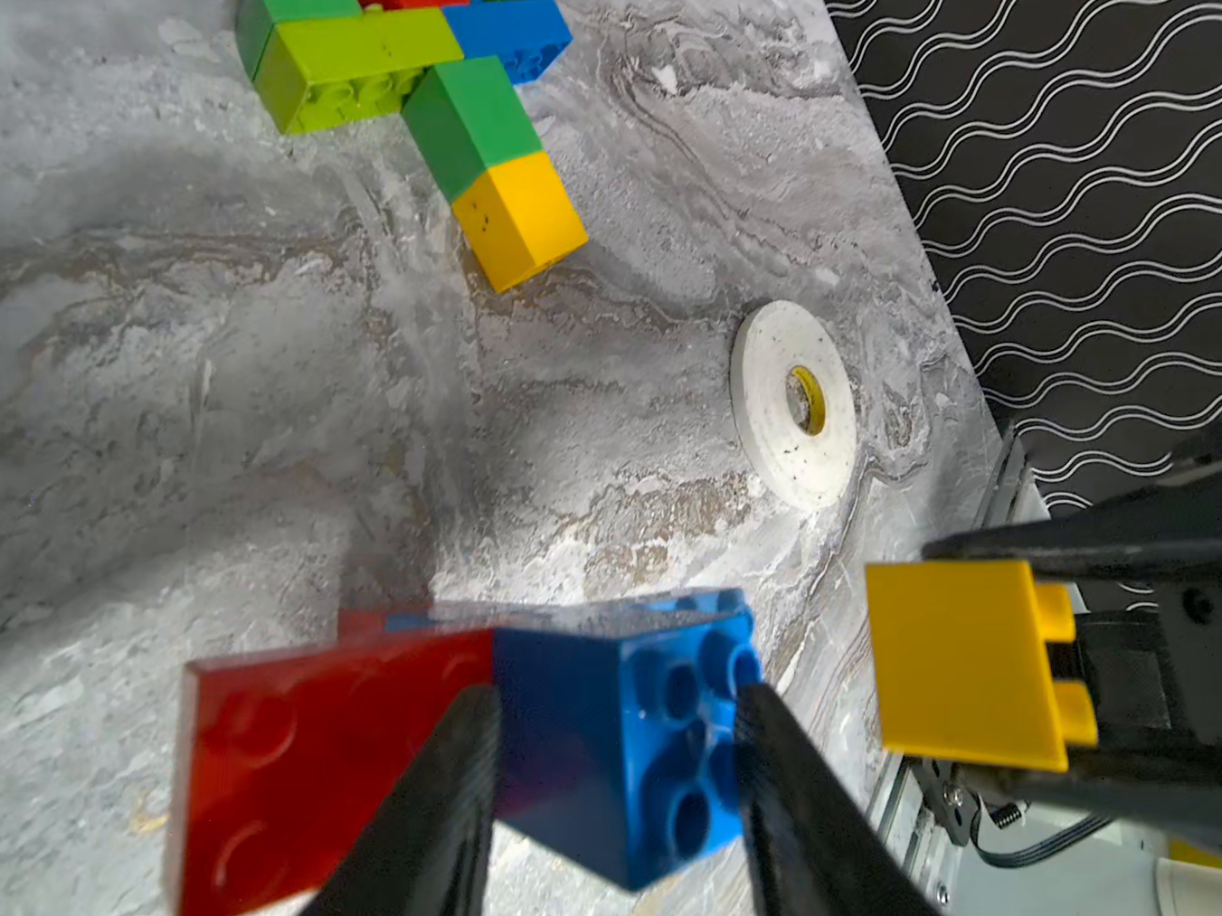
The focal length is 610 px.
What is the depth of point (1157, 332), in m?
0.541
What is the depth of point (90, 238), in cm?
16.9
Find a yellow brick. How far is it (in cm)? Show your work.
Pixel: (519, 221)
Opposite edges: (470, 243), (565, 193)
Size in pixels = sqrt((565 - 470)^2 + (243 - 193)^2) = 107 px
Physical size: about 4.3 cm
Distance from the camera = focal length * physical size / size in pixels = 610 * 4.3 / 107 = 24.5 cm
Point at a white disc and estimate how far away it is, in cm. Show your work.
Pixel: (784, 349)
Opposite edges: (776, 302), (810, 509)
Size in pixels = sqrt((810 - 776)^2 + (509 - 302)^2) = 210 px
Physical size: about 11.8 cm
Distance from the camera = focal length * physical size / size in pixels = 610 * 11.8 / 210 = 34.3 cm
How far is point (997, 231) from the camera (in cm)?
59.4
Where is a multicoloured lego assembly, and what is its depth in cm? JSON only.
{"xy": [380, 25], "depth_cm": 20.8}
